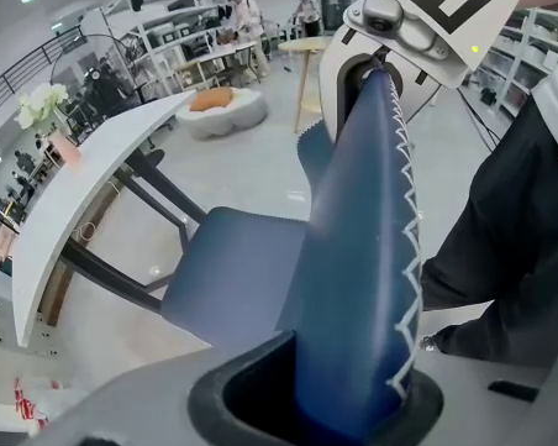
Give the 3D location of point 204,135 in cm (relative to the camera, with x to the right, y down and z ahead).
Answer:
(-76.3, -88.4, 179.0)

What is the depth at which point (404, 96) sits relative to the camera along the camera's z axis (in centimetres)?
11.6

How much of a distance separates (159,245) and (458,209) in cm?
197.2

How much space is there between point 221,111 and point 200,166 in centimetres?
52.0

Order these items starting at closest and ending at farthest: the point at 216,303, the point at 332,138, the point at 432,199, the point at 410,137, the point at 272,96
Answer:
the point at 332,138 < the point at 216,303 < the point at 432,199 < the point at 410,137 < the point at 272,96

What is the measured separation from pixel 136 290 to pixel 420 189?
5.125 ft

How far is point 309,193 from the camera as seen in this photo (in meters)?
1.166

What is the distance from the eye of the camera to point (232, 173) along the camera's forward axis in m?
1.423

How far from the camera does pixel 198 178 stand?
4.884 ft

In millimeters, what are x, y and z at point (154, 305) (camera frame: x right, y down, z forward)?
(-471, 295, 607)

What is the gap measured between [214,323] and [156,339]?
0.802m

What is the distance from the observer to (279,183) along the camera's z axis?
126.1 centimetres

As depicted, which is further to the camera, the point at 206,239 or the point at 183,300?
the point at 206,239

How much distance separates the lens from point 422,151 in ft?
3.976

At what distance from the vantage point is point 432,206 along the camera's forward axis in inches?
36.61

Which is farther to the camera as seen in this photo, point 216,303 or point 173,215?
point 173,215

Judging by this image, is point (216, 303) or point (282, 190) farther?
point (282, 190)

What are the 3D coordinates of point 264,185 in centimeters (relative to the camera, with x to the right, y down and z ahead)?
(-9.9, -25.2, 127.4)

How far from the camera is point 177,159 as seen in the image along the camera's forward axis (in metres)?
1.744

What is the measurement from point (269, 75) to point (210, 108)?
6.324ft

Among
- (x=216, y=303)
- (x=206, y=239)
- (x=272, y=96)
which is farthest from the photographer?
(x=272, y=96)

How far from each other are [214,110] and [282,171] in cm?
92.8

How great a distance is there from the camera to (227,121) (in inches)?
64.45
